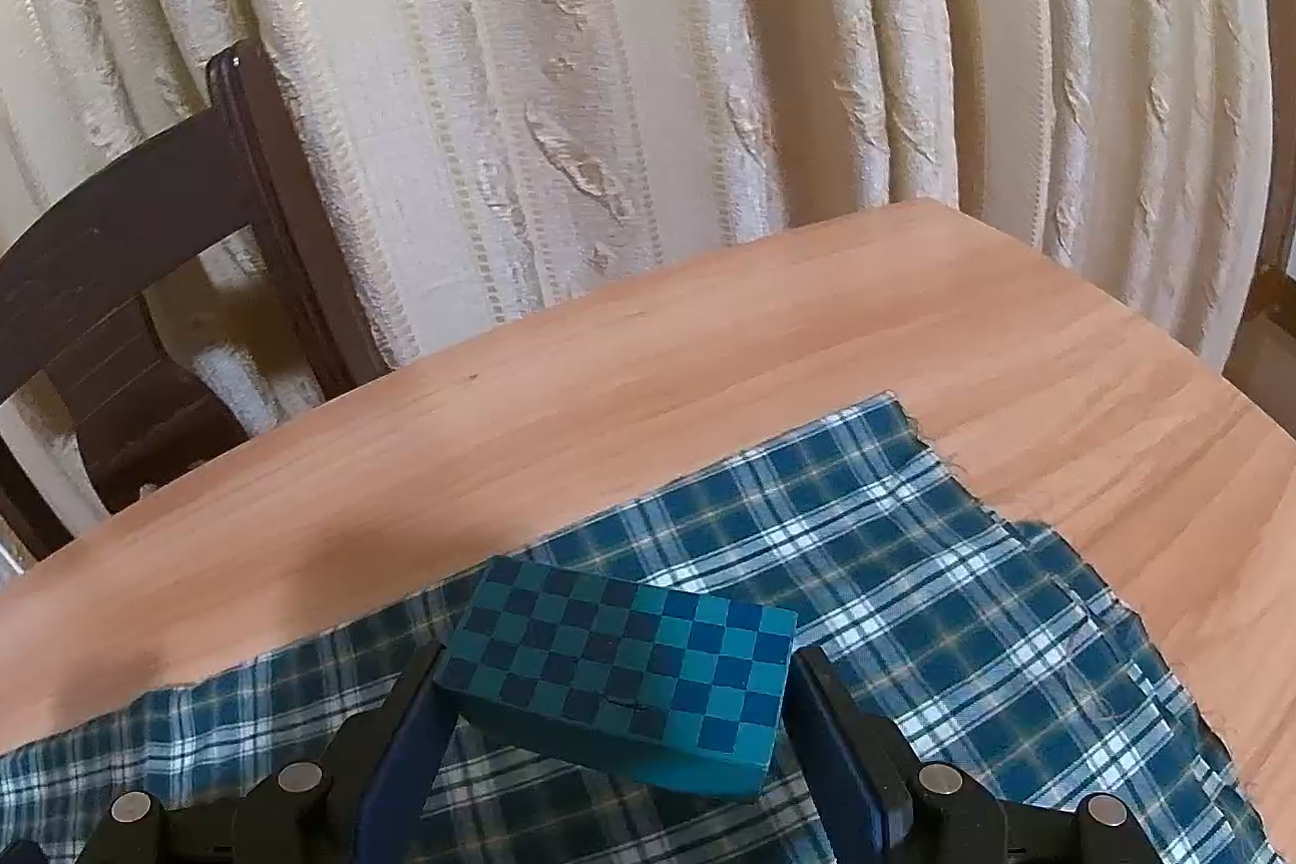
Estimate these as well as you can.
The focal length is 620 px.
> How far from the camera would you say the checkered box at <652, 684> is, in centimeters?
Close to 10cm.
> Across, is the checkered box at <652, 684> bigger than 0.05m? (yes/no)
no
